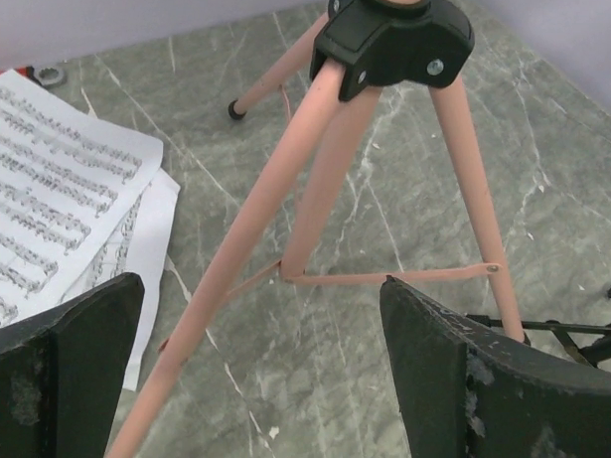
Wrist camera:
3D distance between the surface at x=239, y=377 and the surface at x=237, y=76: 13.6 in
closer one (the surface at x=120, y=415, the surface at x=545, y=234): the surface at x=120, y=415
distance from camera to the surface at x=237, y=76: 19.9 in
